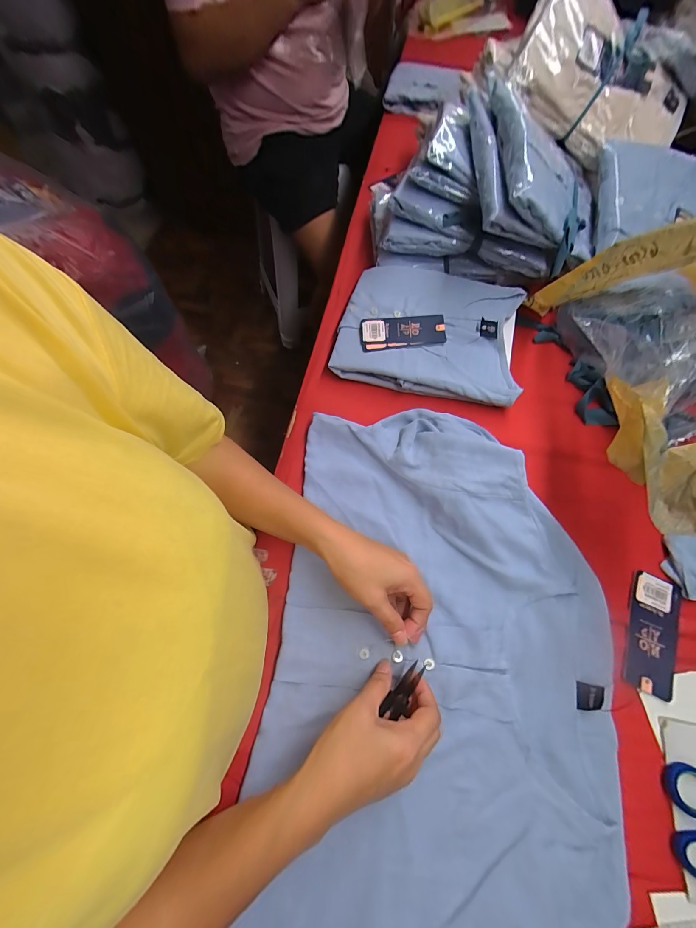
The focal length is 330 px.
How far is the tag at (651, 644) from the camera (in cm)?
35.8
